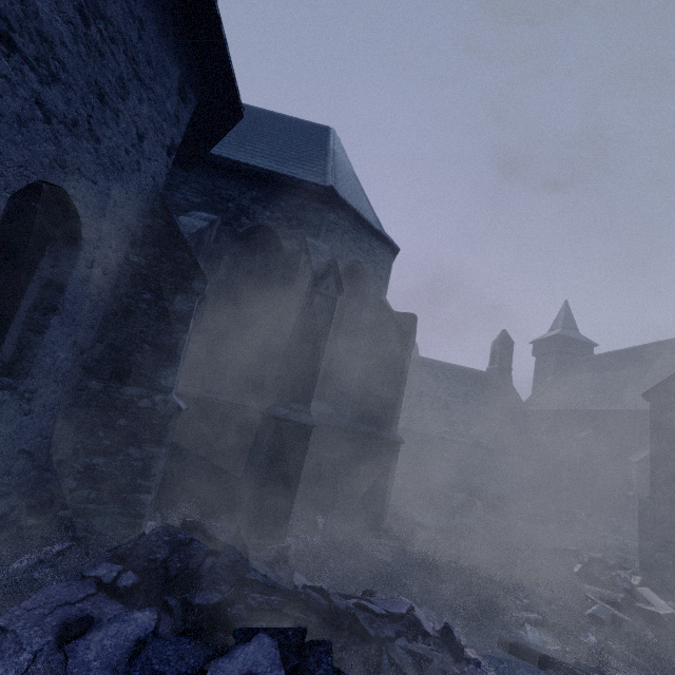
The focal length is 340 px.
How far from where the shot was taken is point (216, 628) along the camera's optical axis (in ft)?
9.71

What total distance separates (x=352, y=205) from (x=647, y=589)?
10.6m

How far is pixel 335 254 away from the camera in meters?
8.12

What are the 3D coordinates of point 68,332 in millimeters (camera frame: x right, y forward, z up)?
(-3212, 4023, 57)

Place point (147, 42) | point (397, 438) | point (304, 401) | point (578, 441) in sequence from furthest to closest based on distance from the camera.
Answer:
point (578, 441)
point (397, 438)
point (304, 401)
point (147, 42)

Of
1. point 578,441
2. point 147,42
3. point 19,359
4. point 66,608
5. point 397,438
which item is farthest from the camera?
point 578,441

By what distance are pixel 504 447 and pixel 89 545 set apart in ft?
72.4

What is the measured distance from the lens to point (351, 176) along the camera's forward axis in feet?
34.6

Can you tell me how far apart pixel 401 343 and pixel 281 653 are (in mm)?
6755

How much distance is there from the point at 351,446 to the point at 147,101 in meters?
7.43

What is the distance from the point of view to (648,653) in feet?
16.2

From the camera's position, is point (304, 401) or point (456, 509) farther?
point (456, 509)

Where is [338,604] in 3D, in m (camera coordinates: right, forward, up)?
(0.01, 3.25, -2.57)

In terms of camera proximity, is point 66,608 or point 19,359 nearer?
point 66,608

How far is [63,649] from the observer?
2.42 metres

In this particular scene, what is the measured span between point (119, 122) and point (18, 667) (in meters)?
5.18

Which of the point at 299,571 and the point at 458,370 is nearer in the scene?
the point at 299,571

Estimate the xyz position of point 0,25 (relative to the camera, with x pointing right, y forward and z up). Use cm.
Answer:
(-261, 261, 241)

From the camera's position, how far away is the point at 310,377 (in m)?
6.02

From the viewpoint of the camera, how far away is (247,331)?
7562mm

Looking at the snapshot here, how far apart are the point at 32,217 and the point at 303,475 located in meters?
5.99

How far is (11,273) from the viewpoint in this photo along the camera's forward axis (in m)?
3.38

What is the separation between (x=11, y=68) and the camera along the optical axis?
108 inches
